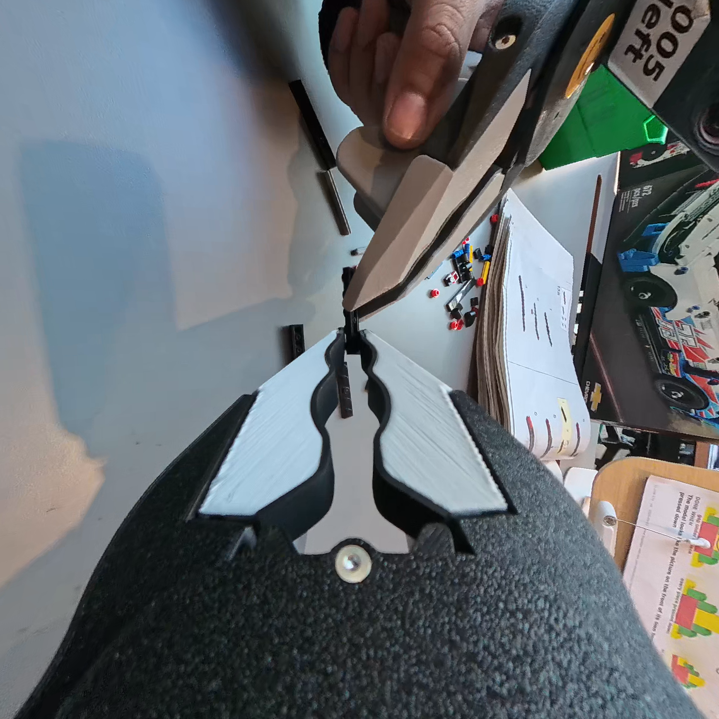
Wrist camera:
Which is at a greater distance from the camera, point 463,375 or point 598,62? Point 463,375
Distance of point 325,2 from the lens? 15.1 cm
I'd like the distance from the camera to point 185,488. 6.6 cm
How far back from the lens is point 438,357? 28.2 cm
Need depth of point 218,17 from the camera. 16.0 cm
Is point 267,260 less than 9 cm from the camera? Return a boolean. False
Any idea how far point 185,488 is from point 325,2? 21.6 cm
